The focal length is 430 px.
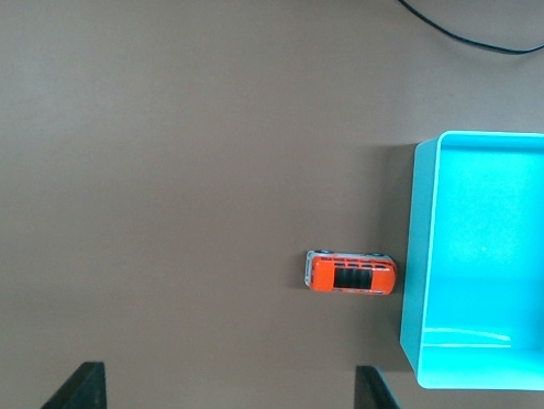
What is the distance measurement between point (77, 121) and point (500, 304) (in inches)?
26.07

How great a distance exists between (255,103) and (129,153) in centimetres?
18.8

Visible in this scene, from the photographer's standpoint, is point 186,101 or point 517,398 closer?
point 186,101

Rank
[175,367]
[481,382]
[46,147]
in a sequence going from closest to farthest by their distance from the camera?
1. [481,382]
2. [46,147]
3. [175,367]

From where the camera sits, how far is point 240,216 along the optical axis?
0.602 m

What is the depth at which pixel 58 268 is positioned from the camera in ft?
1.973

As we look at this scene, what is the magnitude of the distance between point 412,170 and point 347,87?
0.148 m

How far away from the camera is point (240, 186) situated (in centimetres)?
59.8

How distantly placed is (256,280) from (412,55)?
0.379 m

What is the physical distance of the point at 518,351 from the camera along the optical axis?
0.634m

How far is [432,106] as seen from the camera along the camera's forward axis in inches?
23.37

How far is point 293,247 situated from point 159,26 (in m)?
0.352

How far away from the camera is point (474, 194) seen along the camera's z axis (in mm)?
610

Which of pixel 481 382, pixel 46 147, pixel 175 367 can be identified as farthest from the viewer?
pixel 175 367

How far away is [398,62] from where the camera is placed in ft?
1.921

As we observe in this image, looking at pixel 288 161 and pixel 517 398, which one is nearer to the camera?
pixel 288 161

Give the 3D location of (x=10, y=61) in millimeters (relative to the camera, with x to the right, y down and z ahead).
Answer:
(-354, -194, 568)

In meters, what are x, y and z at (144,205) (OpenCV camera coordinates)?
(-0.180, 0.001, 0.595)

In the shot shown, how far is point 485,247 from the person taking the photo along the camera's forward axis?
62.0cm

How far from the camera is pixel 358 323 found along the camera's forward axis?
2.056 feet

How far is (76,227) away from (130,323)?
0.527 feet

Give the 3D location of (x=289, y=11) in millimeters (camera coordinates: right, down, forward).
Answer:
(23, -257, 574)

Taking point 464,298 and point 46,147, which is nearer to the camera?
point 46,147
